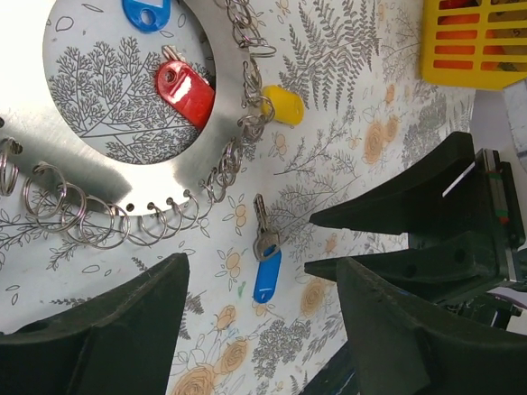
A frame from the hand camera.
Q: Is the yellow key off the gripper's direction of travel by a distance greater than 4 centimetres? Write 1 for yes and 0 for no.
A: 0
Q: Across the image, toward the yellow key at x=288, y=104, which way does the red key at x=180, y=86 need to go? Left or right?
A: right
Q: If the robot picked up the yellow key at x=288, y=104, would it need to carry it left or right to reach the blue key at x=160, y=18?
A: left
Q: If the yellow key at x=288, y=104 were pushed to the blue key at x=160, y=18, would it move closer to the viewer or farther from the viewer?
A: closer
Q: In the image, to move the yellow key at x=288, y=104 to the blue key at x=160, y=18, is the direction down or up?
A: up
